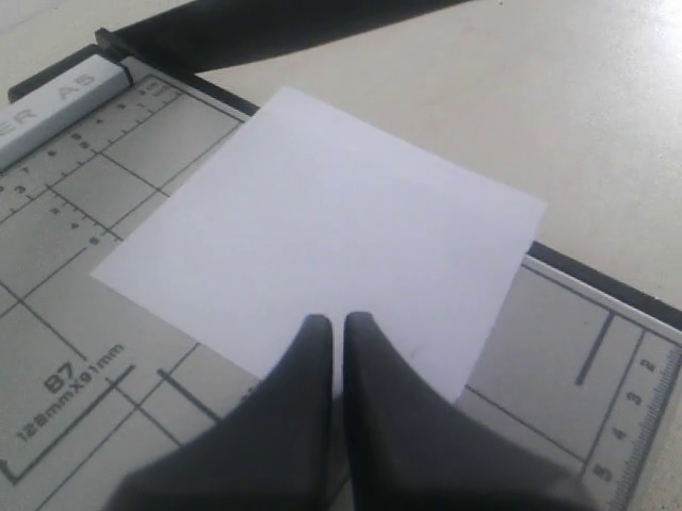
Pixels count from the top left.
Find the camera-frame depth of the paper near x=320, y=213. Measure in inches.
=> 6.9in.
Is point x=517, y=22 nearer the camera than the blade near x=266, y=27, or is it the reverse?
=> The blade near x=266, y=27.
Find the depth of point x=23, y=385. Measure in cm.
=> 13.8cm.
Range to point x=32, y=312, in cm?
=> 15.1cm.
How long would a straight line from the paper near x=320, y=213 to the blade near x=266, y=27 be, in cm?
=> 6.1cm.
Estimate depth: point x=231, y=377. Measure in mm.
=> 137mm.
